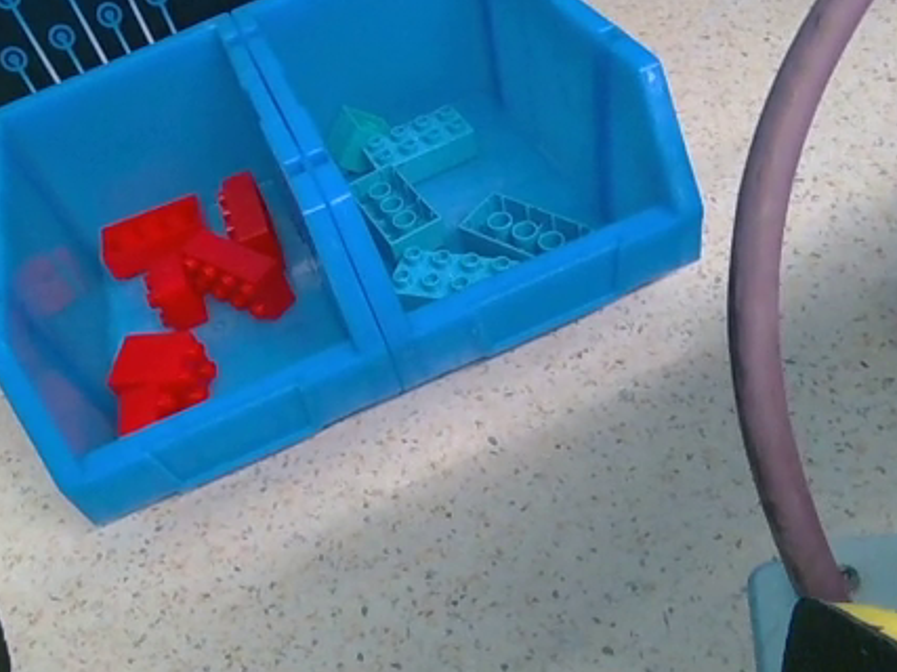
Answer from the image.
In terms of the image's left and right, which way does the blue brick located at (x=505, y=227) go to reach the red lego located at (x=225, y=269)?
left
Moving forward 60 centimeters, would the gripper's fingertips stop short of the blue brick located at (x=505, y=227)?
no
